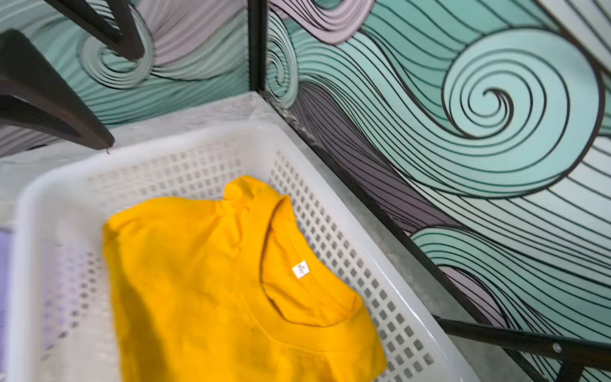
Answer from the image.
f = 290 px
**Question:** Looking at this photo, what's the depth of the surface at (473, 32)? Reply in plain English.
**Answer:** The surface at (473, 32) has a depth from the camera of 29.2 centimeters.

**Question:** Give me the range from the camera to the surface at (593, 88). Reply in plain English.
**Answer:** The surface at (593, 88) is at a depth of 24.4 centimeters.

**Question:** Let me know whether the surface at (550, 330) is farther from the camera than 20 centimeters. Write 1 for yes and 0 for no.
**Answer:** 1

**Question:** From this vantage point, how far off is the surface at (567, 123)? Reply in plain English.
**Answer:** The z-distance from the camera to the surface at (567, 123) is 26.3 centimeters.

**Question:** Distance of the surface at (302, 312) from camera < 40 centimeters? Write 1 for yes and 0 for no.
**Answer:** 1

